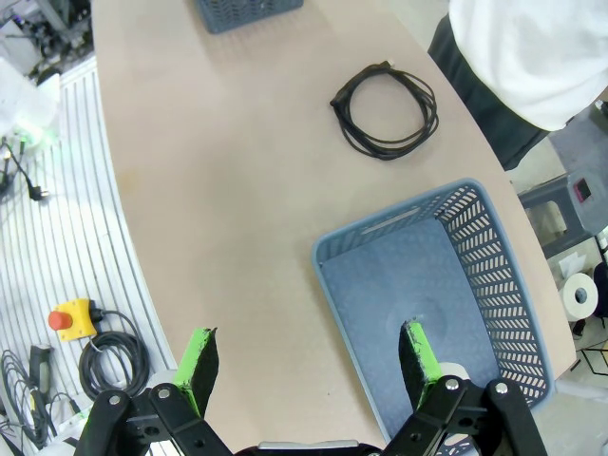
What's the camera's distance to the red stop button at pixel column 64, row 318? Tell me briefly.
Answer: Estimated at 0.513 meters.
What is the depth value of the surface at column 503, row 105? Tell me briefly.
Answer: Somewhere near 0.539 meters.
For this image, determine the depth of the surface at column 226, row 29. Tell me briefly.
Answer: 0.570 meters or so.
